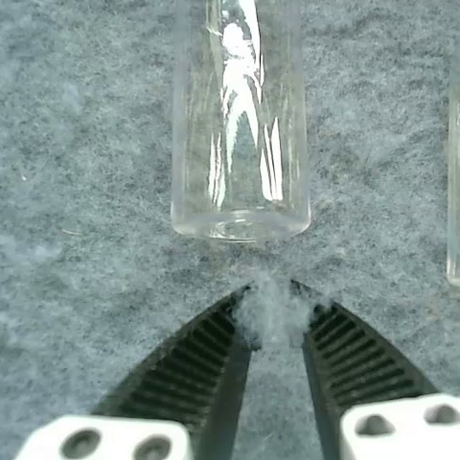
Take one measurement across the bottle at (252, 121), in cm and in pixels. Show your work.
Physical size ≈ 4.8 cm
Endpoints: (172, 121), (305, 121)
Apparent size = 305 − 172 = 133 px
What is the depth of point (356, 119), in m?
0.163
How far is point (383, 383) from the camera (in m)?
0.091
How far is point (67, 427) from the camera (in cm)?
7.4
